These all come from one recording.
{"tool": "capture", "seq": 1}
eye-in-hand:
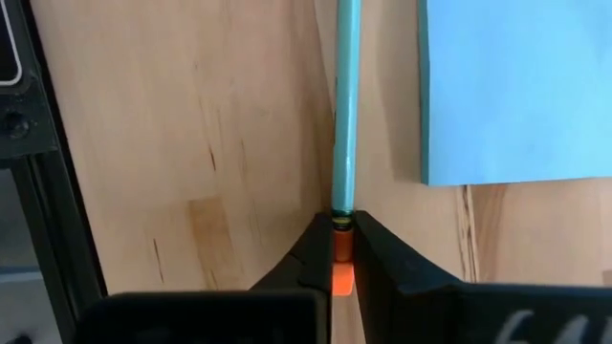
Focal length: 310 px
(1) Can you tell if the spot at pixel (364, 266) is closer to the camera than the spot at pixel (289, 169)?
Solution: Yes.
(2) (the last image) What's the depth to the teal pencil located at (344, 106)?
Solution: 3.7 inches.
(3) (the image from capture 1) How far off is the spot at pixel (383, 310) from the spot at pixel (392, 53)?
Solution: 2.9 inches.
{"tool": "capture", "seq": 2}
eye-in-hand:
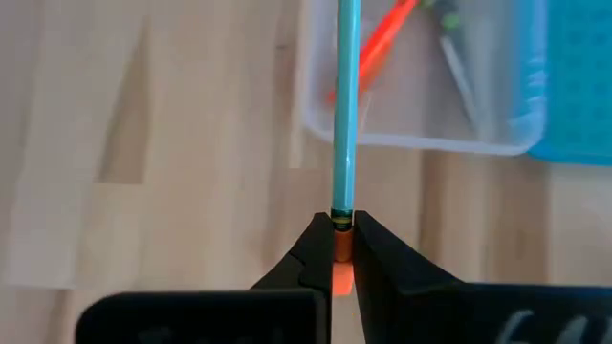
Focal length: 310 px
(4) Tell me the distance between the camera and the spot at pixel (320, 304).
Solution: 1.4 inches.
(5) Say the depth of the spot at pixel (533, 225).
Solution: 7.9 inches.
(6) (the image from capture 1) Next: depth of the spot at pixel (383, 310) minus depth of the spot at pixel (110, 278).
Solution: -1.8 inches.
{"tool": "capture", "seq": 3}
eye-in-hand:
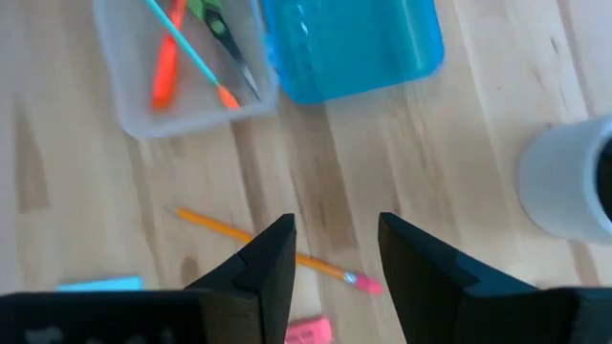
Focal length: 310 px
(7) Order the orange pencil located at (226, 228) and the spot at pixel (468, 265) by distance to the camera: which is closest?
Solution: The spot at pixel (468, 265).
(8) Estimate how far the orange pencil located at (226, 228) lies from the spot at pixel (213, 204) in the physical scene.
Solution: 1.0 inches.
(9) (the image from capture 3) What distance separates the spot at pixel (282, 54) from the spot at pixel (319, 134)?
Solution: 3.2 inches.
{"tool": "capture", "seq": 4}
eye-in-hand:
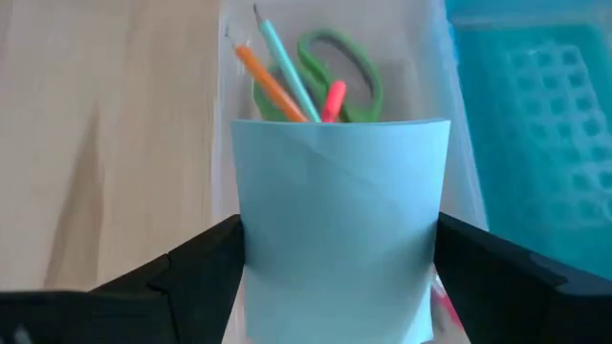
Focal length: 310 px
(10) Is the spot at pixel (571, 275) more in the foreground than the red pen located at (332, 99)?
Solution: Yes.
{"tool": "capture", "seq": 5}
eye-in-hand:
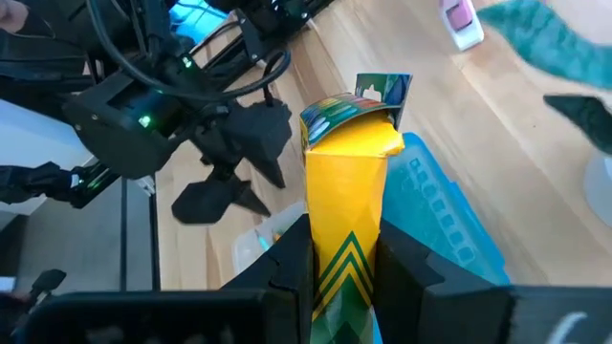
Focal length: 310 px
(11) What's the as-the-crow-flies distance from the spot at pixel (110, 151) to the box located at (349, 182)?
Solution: 9.2 inches.
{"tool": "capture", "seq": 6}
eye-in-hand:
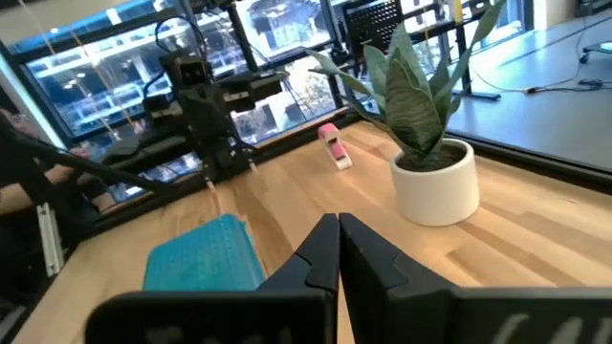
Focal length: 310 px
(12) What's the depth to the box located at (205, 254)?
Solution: 13.7 inches.
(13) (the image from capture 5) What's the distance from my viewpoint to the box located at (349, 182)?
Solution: 3.1 inches.
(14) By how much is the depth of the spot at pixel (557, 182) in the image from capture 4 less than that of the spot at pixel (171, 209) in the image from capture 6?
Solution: 19.1 inches.
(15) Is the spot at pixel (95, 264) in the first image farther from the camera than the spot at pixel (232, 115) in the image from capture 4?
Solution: No.
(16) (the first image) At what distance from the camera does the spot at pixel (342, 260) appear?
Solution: 3.7 inches.
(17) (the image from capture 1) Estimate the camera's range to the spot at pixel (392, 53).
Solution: 3.7 inches.
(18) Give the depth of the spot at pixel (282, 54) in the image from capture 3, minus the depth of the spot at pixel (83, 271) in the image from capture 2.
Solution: 3.3 inches.
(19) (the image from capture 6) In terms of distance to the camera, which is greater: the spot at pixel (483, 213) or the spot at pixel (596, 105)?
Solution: The spot at pixel (596, 105).
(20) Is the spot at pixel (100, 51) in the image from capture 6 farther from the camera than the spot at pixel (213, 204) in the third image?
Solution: Yes.
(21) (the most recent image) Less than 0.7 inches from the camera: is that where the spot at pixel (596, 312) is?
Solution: No.
